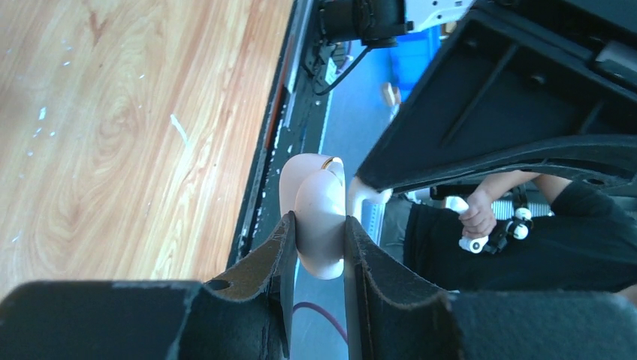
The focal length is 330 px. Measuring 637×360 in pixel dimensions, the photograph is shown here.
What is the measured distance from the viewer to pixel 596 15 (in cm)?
11.3

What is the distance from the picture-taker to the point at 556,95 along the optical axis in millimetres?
127

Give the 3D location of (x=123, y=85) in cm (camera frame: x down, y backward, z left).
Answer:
(-7.7, -25.4, 15.8)

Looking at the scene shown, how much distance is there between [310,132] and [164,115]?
268 millimetres

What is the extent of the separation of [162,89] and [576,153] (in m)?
0.298

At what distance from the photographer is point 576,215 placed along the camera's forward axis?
2.479 ft

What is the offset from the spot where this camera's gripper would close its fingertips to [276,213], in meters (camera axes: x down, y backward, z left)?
(0.025, -0.308, 0.066)

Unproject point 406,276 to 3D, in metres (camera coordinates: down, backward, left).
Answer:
(0.024, -0.083, -0.021)

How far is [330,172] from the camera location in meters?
0.139

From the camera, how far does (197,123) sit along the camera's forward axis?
1.059 ft

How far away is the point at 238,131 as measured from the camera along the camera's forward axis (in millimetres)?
377

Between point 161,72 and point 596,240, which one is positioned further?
point 596,240

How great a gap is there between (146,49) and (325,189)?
0.232 metres

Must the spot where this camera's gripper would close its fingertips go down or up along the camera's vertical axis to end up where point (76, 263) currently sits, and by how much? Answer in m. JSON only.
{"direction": "down", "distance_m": 0.041}

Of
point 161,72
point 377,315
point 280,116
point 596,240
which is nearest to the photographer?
point 377,315

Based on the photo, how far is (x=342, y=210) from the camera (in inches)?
5.34

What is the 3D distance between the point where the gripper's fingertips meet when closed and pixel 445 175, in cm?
5.8

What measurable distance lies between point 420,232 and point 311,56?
0.666 m

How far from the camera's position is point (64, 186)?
0.728ft

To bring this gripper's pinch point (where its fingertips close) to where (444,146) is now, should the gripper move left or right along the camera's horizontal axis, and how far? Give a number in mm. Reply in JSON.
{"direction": "right", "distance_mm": 51}

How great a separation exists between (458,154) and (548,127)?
0.035 meters

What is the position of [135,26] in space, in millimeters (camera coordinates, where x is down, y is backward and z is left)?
(-127, -259, 152)

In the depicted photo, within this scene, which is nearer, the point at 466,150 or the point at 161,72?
the point at 466,150

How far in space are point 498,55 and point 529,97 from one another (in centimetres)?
2.1

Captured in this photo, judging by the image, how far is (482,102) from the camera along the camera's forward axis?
0.434 feet

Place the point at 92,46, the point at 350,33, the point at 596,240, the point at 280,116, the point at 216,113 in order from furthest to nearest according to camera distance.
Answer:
the point at 596,240 → the point at 350,33 → the point at 280,116 → the point at 216,113 → the point at 92,46

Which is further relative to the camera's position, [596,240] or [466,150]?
[596,240]
